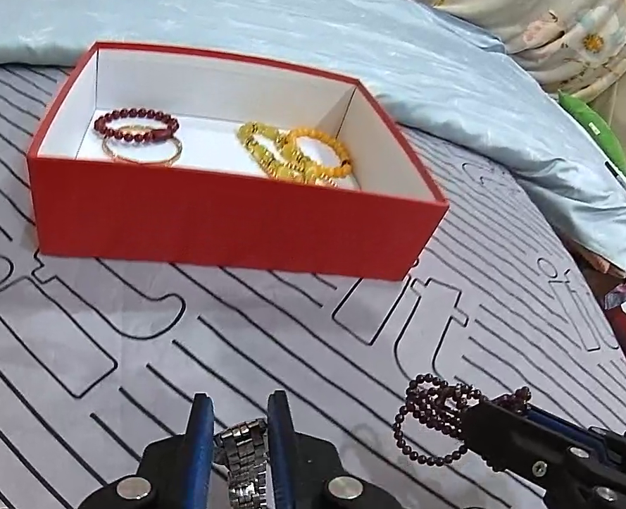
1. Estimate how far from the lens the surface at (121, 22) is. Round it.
40 centimetres
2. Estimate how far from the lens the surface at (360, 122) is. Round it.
36 centimetres
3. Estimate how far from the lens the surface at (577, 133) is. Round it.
89 centimetres
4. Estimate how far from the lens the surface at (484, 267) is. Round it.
34 centimetres
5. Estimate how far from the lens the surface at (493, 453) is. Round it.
13 centimetres
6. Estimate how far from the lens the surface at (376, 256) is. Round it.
26 centimetres
